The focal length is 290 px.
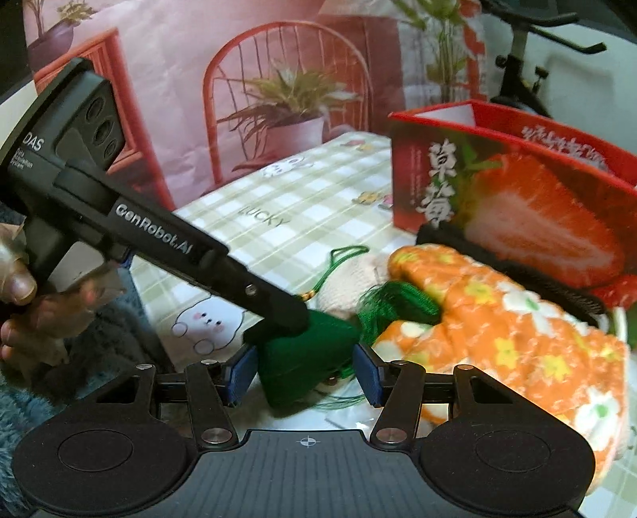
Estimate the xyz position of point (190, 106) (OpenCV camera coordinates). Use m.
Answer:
(-0.236, -0.355, 0.509)

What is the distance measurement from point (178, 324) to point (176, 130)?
46.5cm

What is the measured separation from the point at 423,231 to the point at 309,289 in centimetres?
11.6

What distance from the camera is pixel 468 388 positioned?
7.1 cm

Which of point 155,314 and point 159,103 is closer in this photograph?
point 155,314

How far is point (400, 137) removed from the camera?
0.253 meters

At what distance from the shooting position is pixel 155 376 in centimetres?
8.1

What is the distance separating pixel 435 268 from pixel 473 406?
0.129 m

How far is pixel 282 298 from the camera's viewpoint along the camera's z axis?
156 mm

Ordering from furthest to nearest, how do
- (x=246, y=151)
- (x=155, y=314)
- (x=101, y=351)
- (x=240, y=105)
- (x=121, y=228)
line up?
1. (x=246, y=151)
2. (x=240, y=105)
3. (x=155, y=314)
4. (x=101, y=351)
5. (x=121, y=228)

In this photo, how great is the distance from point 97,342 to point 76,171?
12.6cm

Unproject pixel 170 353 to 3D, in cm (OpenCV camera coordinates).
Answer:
(-11.7, 6.5, 23.5)

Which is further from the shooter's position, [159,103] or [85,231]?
[159,103]

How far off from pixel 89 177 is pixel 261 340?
4.78 inches

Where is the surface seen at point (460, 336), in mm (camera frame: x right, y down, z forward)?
(83, 31, 141)

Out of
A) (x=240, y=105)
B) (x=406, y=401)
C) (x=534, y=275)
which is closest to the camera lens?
(x=406, y=401)

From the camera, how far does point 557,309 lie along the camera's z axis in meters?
0.143

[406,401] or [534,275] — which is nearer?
[406,401]

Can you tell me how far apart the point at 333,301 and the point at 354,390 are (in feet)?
0.218

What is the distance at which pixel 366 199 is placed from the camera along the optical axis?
1.283 feet

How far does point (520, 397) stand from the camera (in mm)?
61

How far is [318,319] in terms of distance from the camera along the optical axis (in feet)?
0.565

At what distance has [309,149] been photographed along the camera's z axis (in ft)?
1.990
